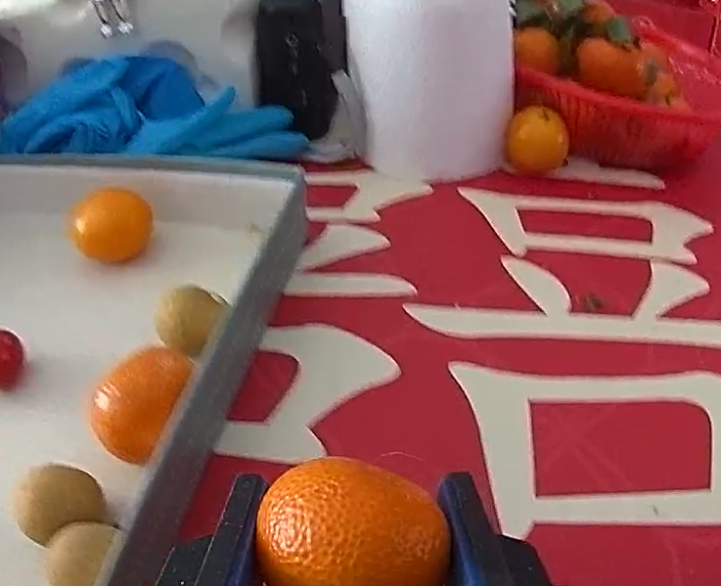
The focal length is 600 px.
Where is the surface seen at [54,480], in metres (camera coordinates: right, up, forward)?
(-0.088, -0.053, 0.151)

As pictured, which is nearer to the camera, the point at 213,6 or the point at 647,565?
the point at 647,565

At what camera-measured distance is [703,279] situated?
246 mm

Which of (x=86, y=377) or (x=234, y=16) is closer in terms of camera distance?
(x=86, y=377)

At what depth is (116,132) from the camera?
29.1 centimetres

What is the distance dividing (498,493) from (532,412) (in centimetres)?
3.5

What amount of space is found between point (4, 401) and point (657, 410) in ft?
0.796

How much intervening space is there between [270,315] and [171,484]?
0.290 ft

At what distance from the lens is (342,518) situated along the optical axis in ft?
0.297

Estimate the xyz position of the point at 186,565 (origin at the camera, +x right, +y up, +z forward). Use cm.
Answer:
(-2.8, -4.4, 8.7)

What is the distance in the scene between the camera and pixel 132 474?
0.177 m

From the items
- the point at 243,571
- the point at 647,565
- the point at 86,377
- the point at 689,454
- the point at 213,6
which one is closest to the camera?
the point at 243,571

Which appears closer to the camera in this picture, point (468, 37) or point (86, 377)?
point (86, 377)

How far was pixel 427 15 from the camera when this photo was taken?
9.62 inches

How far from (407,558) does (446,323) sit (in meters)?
0.145

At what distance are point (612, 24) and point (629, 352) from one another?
0.200 m

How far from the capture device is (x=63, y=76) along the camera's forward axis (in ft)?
0.999

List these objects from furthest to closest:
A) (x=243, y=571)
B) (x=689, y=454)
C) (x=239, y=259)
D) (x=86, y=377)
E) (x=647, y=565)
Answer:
(x=239, y=259) > (x=86, y=377) > (x=689, y=454) > (x=647, y=565) > (x=243, y=571)

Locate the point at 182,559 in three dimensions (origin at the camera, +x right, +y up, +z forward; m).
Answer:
(-0.030, -0.044, 0.089)

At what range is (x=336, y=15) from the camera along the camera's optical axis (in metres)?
0.307

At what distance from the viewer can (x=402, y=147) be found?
292 millimetres

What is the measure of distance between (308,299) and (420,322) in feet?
0.149

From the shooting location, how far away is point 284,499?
0.315ft
